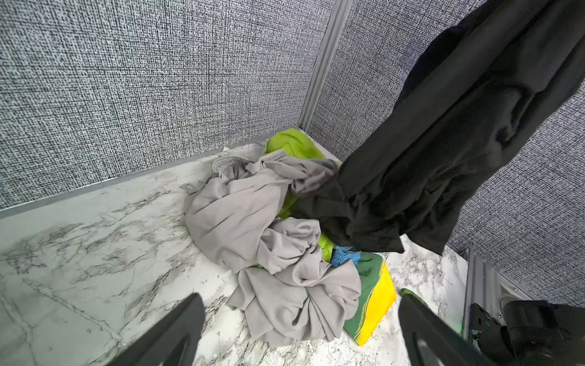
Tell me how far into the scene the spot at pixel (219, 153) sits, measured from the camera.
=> About 58.1 centimeters.
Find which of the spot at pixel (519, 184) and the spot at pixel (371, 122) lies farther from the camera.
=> The spot at pixel (371, 122).
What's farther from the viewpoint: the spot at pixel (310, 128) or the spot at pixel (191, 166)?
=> The spot at pixel (310, 128).
